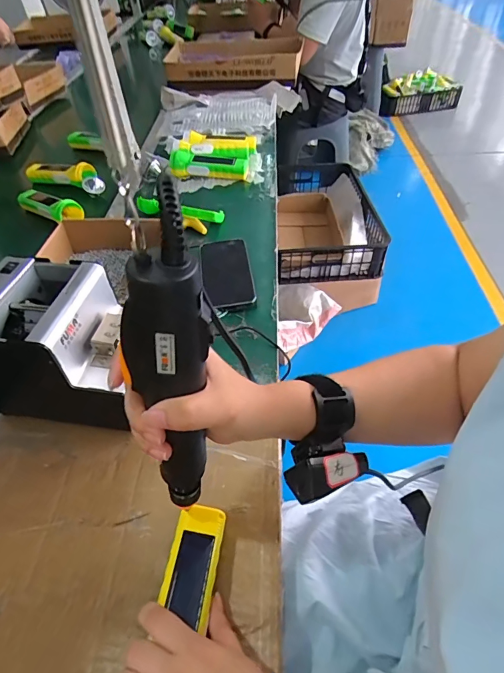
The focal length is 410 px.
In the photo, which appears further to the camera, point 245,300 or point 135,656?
point 245,300

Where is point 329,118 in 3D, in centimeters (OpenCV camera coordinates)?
(30.8, -87.1, 163.4)

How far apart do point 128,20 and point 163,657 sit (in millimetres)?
2639

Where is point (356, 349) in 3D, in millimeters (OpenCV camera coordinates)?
(423, 53, 1654)

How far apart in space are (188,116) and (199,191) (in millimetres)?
409

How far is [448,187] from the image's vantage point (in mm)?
2239

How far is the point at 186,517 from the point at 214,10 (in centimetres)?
201.6

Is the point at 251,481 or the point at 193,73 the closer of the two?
the point at 251,481

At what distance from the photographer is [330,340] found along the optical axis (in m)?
1.62

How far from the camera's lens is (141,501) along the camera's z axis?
0.41 meters

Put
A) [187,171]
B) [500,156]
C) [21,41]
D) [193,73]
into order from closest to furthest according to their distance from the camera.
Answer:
[187,171], [193,73], [21,41], [500,156]

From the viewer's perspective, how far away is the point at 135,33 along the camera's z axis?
7.138ft

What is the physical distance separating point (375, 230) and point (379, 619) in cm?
117.6

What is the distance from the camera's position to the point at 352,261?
1.25 metres

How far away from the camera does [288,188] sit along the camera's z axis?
1.62 m

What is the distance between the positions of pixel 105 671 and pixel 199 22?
2119mm

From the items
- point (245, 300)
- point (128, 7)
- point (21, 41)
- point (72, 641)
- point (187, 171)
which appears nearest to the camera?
point (72, 641)

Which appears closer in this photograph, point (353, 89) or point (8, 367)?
point (8, 367)

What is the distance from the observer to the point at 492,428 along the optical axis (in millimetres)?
215

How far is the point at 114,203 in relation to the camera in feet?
2.69

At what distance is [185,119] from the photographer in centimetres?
109.9

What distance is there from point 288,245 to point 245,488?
4.072 feet

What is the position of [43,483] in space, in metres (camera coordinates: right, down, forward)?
(-0.219, 0.154, 0.430)
